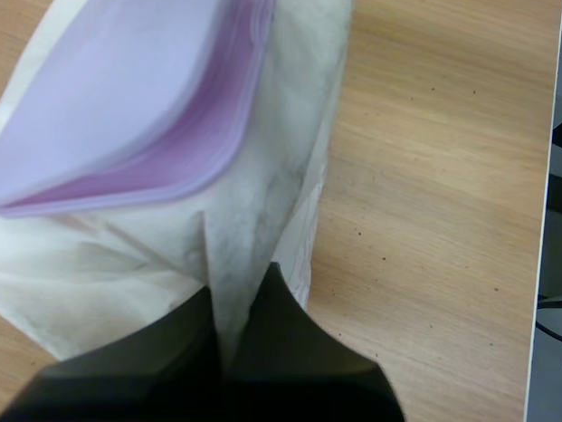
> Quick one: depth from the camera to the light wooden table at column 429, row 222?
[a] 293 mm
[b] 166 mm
b
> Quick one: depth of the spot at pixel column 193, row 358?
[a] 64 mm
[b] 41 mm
a
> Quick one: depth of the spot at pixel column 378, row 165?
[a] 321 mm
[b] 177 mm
b
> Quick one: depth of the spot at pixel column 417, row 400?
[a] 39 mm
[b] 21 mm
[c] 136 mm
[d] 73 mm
c
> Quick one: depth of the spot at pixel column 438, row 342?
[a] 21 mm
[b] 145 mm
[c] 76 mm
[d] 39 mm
b
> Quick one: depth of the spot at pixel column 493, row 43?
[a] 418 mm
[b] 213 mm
b
